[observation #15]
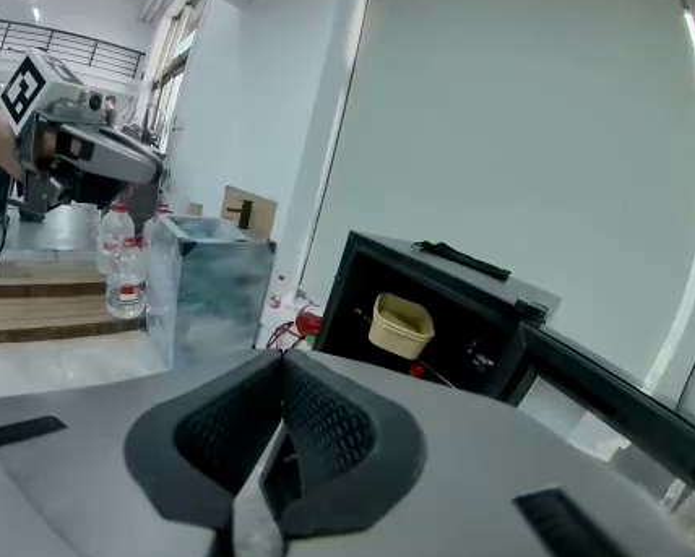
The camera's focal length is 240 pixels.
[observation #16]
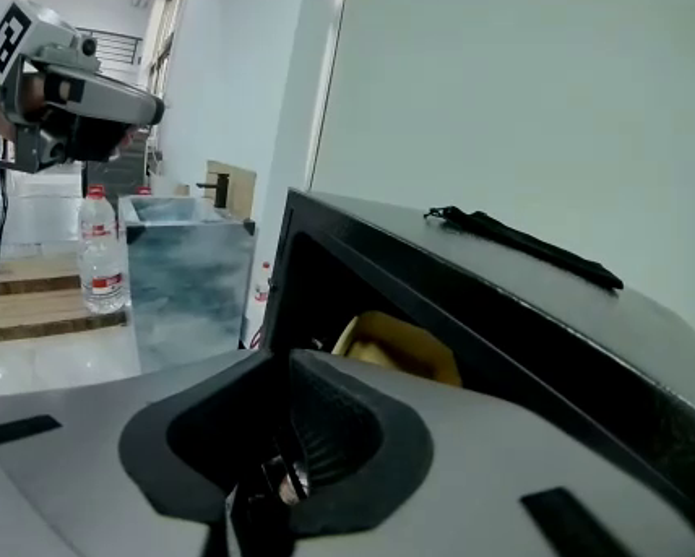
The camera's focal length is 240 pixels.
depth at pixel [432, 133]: 0.786 m
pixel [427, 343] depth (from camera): 0.292 m
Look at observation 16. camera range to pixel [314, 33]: 0.746 m
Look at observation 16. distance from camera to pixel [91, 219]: 0.947 m
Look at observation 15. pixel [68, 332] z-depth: 0.887 m
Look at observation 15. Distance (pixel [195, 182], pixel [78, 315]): 1.467 m
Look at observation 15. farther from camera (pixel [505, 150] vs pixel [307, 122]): Pixel [307, 122]
